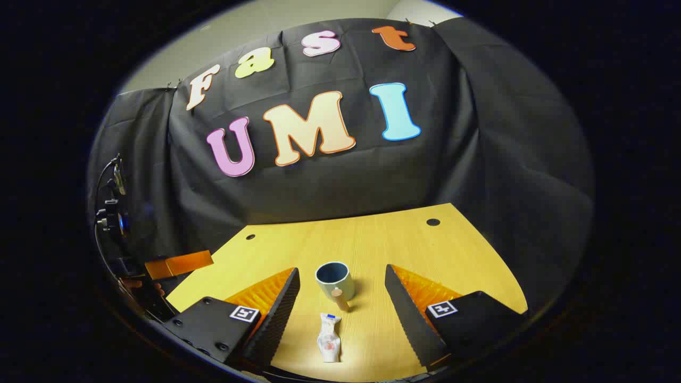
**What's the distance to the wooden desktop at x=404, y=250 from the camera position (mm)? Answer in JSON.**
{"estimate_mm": 476}

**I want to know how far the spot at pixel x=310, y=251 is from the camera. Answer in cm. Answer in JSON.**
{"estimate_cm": 58.0}

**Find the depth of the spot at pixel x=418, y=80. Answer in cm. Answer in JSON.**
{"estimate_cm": 53.4}

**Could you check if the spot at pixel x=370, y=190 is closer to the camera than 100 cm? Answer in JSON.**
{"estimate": true}

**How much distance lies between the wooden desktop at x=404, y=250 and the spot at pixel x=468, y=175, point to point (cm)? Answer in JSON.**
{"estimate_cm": 54.1}

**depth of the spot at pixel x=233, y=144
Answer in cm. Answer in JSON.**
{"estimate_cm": 68.7}

